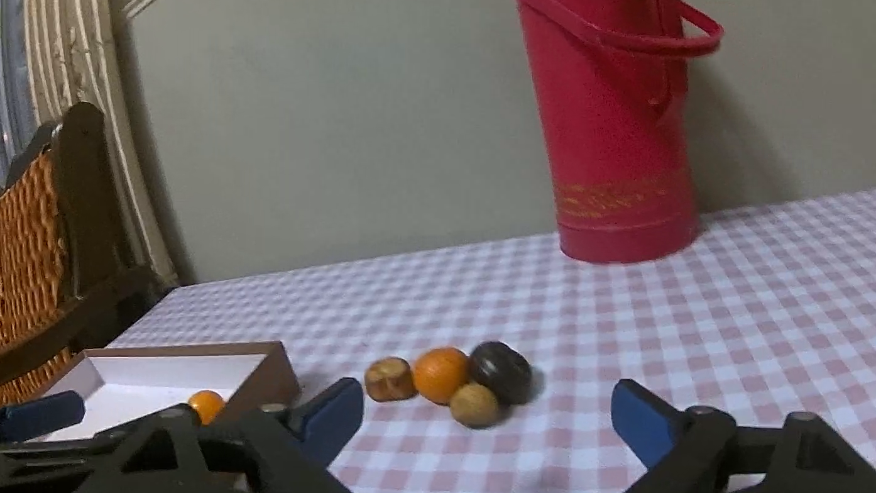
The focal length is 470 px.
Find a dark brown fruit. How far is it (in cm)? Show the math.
Location: (498, 368)
Endpoints: (474, 349), (530, 393)
Size in the image = √((530 − 474)² + (393 − 349)²) = 71 px
Real size ≈ 4.3 cm
Depth = focal length × real size ÷ size in the image = 470 × 4.3 ÷ 71 = 28.5 cm
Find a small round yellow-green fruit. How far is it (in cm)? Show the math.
Location: (474, 404)
Endpoints: (458, 390), (492, 425)
Size in the image = √((492 − 458)² + (425 − 390)²) = 49 px
Real size ≈ 2.9 cm
Depth = focal length × real size ÷ size in the image = 470 × 2.9 ÷ 49 = 27.8 cm
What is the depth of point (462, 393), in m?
0.26
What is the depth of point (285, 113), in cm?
59.7
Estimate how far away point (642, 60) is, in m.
0.36
